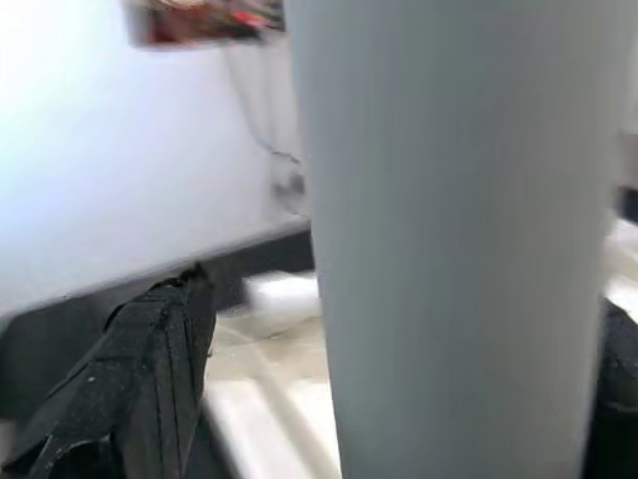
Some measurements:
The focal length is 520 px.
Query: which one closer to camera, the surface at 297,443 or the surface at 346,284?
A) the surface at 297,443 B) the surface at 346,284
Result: B
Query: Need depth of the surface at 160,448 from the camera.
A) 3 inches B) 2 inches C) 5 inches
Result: A
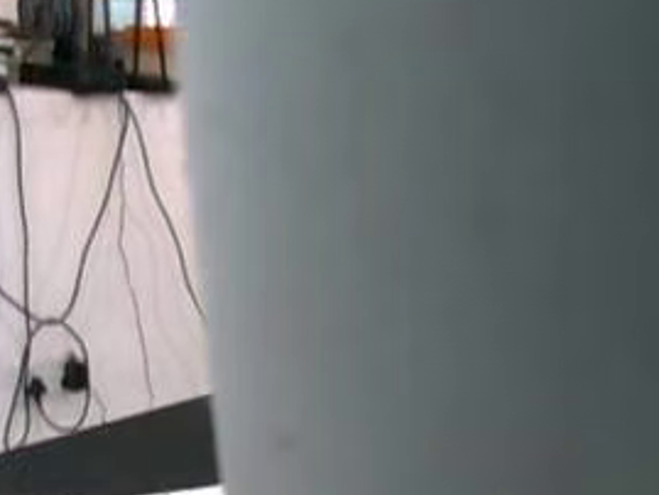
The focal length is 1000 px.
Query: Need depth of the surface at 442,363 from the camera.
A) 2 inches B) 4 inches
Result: A
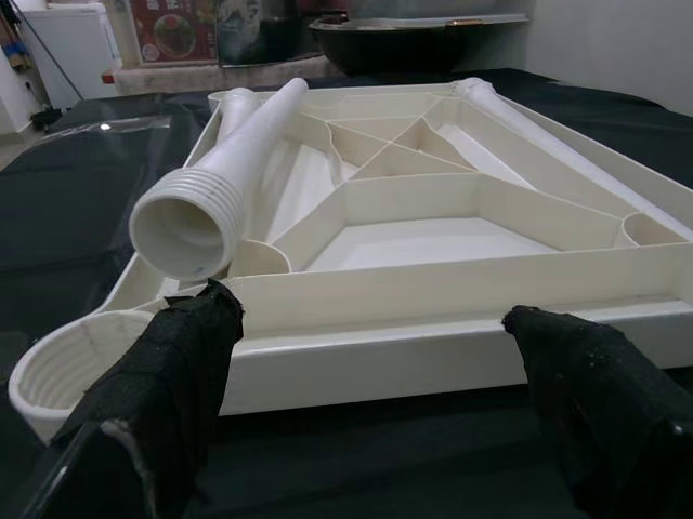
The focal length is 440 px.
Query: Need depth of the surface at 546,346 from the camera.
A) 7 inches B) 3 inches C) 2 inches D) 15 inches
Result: B
